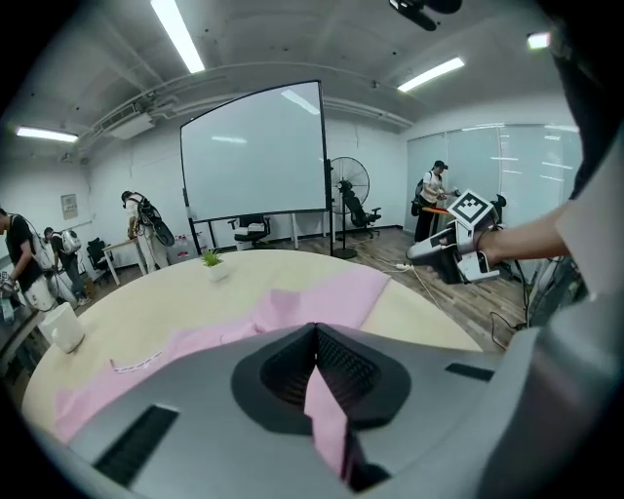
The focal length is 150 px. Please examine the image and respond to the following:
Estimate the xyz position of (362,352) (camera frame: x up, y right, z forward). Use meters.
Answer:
(-0.056, 0.028, 0.070)

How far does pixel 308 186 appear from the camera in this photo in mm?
890

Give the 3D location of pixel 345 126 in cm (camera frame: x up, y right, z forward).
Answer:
(274.1, 74.0, 257.6)

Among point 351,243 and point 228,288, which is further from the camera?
point 351,243

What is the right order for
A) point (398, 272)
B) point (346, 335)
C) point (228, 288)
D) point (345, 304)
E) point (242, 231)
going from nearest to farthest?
point (346, 335), point (345, 304), point (228, 288), point (398, 272), point (242, 231)

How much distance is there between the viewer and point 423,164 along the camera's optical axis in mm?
2558

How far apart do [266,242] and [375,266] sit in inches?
85.17

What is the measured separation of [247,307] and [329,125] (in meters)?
3.600

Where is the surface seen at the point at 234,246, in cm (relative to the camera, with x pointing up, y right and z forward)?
(11.6, -157.4, 279.5)

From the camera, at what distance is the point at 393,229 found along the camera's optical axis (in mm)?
3584

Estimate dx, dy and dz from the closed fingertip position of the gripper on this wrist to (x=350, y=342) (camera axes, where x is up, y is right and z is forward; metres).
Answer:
(0.000, 0.015, -0.034)

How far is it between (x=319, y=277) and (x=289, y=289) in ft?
0.275

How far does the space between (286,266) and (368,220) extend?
9.393 ft

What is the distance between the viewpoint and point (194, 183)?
3.107ft

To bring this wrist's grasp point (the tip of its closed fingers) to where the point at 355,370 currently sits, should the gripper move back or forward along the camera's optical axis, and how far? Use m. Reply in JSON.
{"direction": "back", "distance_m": 0.040}

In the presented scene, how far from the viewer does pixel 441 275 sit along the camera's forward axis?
244 millimetres

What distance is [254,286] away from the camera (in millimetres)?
333

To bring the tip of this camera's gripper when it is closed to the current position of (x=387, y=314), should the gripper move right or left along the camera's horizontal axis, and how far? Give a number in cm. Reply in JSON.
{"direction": "right", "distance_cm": 12.2}

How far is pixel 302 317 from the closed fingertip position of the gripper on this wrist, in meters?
0.140

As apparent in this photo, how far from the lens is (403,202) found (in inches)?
134.87

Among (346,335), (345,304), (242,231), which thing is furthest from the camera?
(242,231)

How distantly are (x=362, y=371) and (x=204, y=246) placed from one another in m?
3.167

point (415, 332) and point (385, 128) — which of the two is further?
point (385, 128)

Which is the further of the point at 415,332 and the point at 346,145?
the point at 346,145

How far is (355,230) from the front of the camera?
11.276ft

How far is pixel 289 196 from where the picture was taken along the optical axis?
928 mm

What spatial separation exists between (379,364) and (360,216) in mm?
3063
